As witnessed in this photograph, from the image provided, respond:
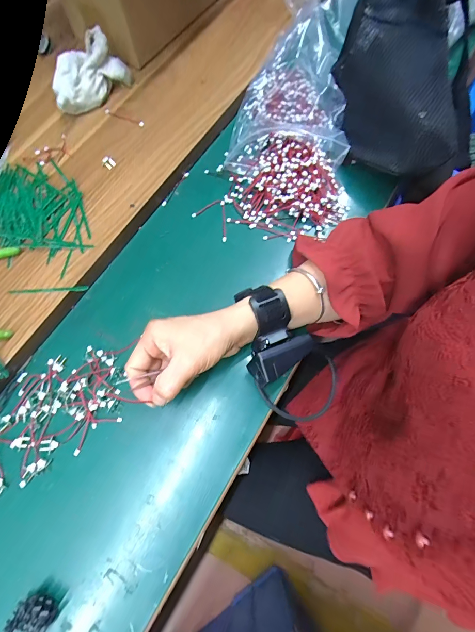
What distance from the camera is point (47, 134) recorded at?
419 millimetres

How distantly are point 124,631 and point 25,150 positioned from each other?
54.1cm

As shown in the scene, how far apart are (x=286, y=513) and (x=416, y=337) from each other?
0.37 metres

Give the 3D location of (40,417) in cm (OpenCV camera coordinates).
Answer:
(-20.6, 10.6, 33.3)

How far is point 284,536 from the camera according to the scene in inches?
19.34

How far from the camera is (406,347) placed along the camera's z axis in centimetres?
24.8

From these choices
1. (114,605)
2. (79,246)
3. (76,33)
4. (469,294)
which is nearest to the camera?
(469,294)

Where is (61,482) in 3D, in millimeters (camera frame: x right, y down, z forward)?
(-175, 165, 317)

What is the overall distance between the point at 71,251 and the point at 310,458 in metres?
0.42

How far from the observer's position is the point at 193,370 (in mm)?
274

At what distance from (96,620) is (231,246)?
397 millimetres

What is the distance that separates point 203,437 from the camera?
0.33 metres

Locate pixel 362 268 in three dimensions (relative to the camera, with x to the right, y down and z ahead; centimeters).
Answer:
(12.6, -4.8, 32.2)

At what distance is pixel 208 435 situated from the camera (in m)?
0.33

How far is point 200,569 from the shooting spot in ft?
3.00

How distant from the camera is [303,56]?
432 mm

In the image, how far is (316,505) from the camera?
17.91 inches

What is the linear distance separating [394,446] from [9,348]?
38.4 cm

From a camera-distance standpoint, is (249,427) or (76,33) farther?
(76,33)

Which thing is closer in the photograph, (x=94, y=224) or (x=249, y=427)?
(x=249, y=427)

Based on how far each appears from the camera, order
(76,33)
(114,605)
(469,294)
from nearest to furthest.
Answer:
(469,294) < (114,605) < (76,33)

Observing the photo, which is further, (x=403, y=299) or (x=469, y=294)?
(x=403, y=299)

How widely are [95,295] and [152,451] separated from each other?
0.626ft
